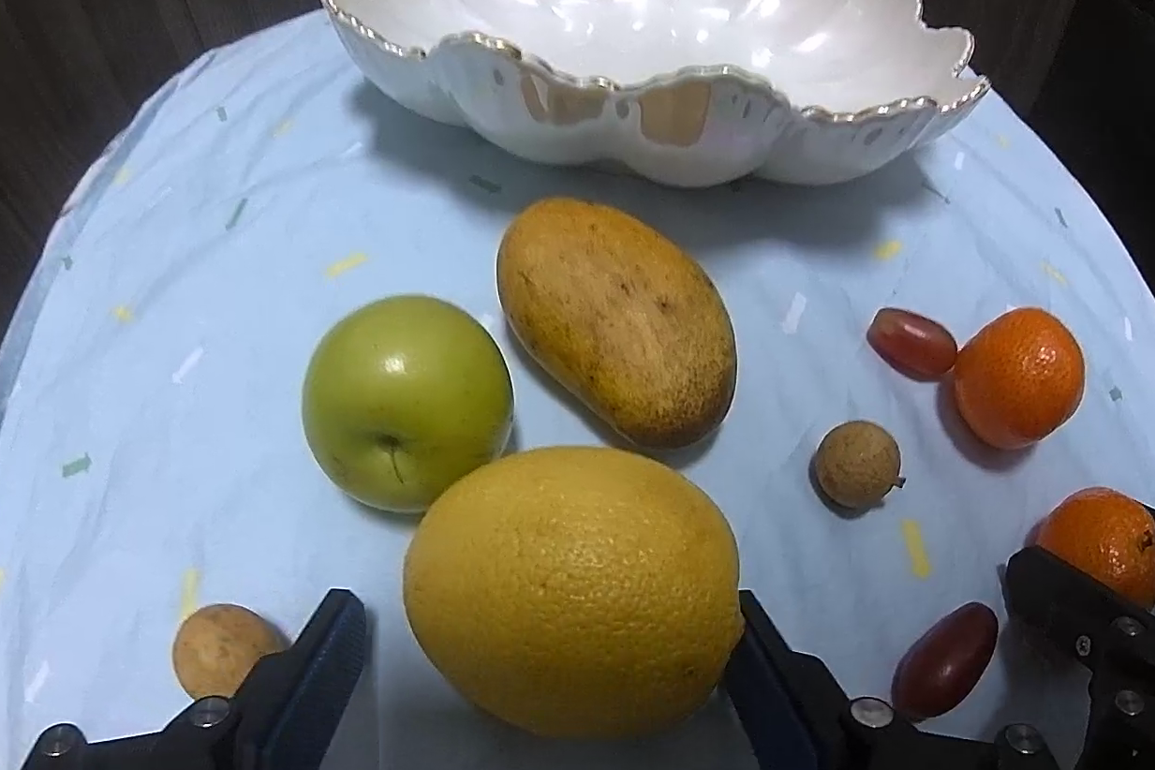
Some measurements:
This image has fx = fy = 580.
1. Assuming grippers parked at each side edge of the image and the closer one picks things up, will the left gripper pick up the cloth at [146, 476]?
Yes.
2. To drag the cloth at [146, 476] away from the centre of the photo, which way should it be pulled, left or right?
Left.
